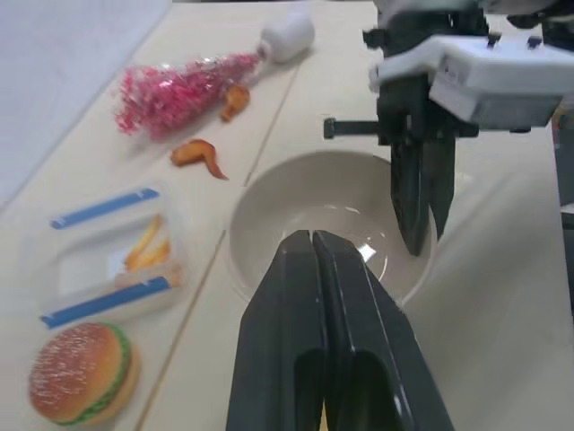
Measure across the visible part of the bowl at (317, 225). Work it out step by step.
Actual size ≈ 12.1 cm
Edges: (231, 223), (435, 229)
Size in the image = √((435 − 231)² + (229 − 223)²) = 204 px
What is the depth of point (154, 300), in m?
0.381
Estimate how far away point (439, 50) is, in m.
0.154
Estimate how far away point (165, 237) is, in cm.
41.7
